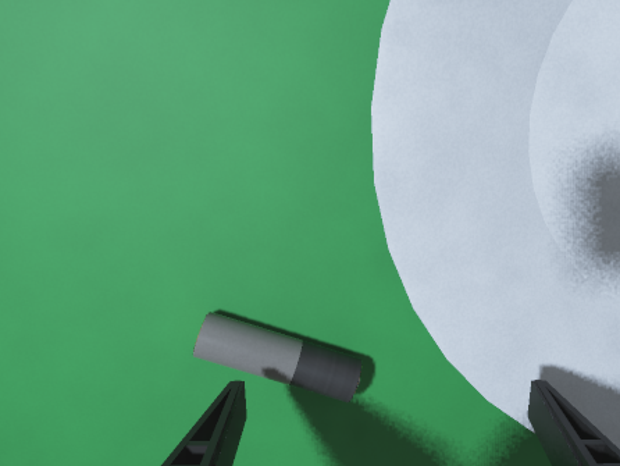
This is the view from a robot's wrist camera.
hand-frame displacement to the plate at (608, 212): 68 millimeters right, 44 millimeters up, 31 millimeters forward
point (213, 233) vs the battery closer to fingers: the battery
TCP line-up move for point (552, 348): 52 millimeters right, 4 millimeters up
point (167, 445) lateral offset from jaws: 72 millimeters left
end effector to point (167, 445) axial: 27 millimeters
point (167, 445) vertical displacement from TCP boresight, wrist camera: 35 millimeters down
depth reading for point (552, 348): 173 millimeters
